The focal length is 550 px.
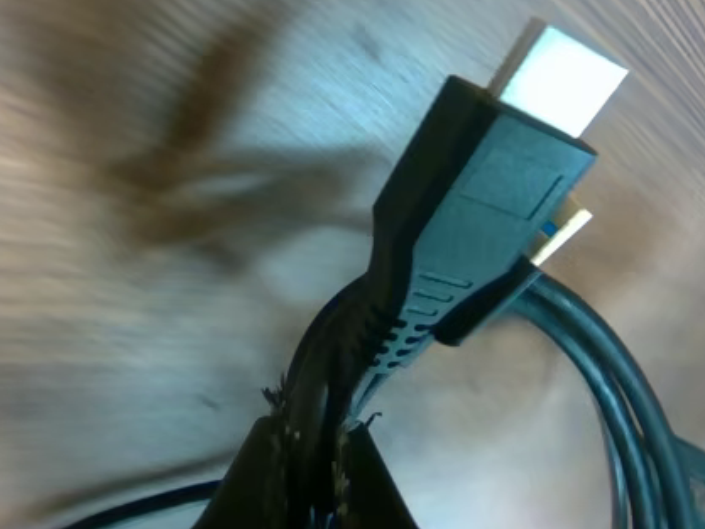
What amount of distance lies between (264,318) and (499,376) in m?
0.137

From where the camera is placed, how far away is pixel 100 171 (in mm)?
90

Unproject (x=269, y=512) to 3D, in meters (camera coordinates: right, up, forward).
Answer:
(-0.010, -0.030, 0.067)

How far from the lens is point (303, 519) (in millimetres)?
84

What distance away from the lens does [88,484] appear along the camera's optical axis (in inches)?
5.12

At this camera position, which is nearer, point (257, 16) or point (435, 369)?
point (257, 16)

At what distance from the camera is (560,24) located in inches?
5.38

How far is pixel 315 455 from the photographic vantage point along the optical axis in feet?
0.285

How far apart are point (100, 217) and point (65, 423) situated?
0.168ft

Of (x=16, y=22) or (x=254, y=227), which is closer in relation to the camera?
(x=16, y=22)

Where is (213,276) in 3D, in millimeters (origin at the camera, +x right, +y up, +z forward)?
(-30, -3, 117)

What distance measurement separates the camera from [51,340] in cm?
10.2

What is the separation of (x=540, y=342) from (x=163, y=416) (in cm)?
16.9

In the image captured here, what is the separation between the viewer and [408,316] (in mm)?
81

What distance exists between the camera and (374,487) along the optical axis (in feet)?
0.227

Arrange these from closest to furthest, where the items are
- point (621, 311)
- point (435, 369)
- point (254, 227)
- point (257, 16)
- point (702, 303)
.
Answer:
point (257, 16) → point (254, 227) → point (435, 369) → point (621, 311) → point (702, 303)

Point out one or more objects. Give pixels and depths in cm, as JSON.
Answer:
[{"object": "black plug", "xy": [489, 201], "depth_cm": 6.9}]

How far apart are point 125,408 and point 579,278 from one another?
17.9cm
